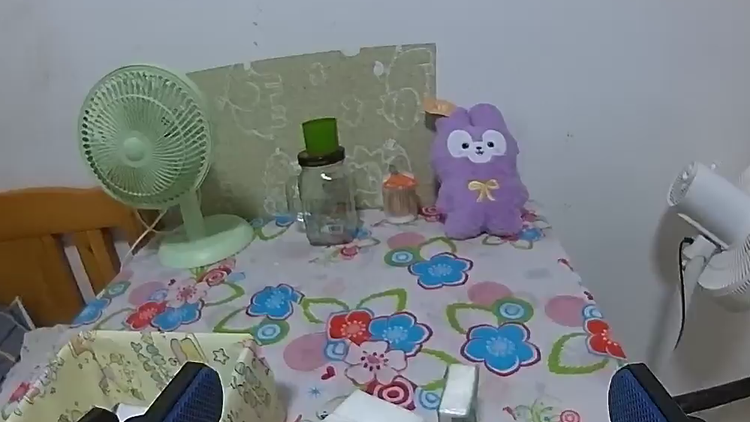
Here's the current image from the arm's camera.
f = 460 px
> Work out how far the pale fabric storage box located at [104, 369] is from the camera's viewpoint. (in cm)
36.2 centimeters.
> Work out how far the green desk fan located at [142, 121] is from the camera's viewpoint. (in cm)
53.0 centimeters.
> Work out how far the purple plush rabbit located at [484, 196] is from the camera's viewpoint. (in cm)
67.9 centimeters.
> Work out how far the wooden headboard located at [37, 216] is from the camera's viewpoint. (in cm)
78.3 centimeters.
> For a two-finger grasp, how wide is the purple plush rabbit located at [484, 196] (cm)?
12.3 centimeters.
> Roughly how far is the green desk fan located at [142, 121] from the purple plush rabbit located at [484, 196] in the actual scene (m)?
0.501 meters.
